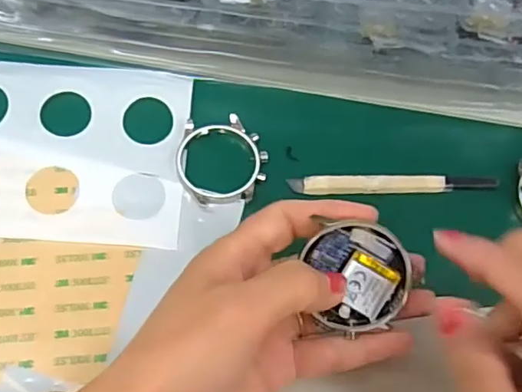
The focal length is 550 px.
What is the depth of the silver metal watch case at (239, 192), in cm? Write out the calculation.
Edge pixels: (175, 159), (268, 159)
Physical size across the view: about 5.1 cm
Size in the image = 268 - 175 = 93 px
Depth = focal length * physical size / size in the image = 550 * 5.1 / 93 = 30.2 cm
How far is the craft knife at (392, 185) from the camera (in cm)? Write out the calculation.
Edge pixels: (288, 185), (499, 185)
Physical size across the view: about 11.5 cm
Size in the image = 499 - 288 = 211 px
Depth = focal length * physical size / size in the image = 550 * 11.5 / 211 = 30.0 cm
